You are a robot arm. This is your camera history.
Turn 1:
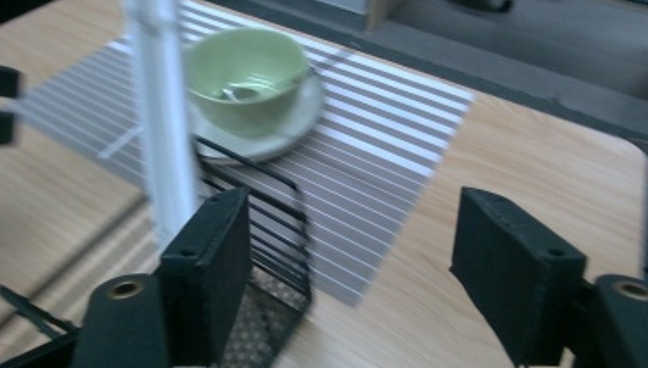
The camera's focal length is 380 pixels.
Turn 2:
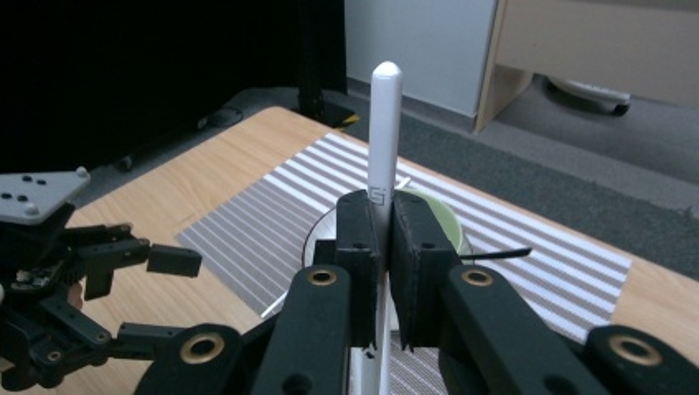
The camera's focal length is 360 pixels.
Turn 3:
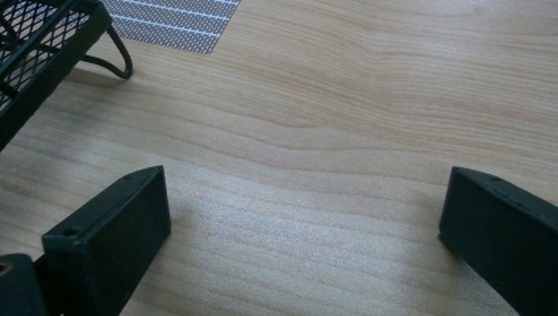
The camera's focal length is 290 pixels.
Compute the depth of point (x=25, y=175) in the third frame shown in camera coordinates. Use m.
0.107 m

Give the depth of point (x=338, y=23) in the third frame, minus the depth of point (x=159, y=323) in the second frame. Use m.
-0.233 m

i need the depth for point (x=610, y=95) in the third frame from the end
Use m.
1.371 m

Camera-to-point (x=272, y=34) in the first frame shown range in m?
0.391 m

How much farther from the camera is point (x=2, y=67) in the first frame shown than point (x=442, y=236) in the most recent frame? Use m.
0.185 m

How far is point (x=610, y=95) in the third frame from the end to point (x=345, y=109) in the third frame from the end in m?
1.401 m

